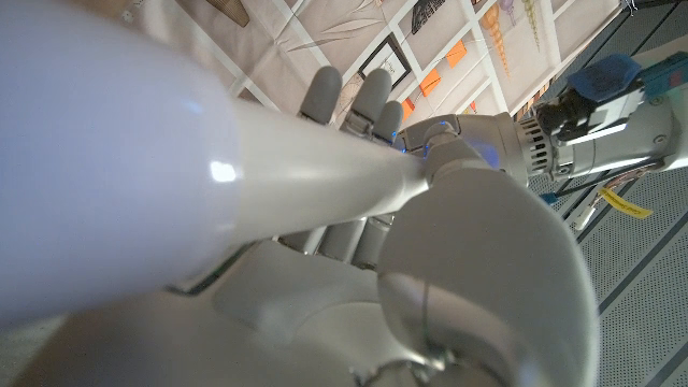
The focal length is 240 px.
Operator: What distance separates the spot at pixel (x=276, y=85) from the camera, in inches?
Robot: 20.5
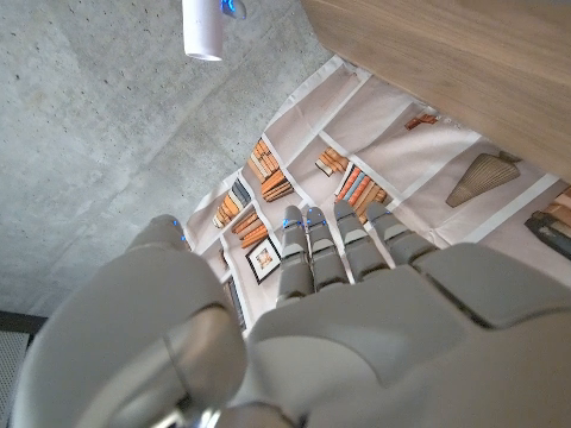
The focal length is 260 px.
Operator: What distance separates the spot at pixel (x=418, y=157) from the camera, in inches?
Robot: 22.8
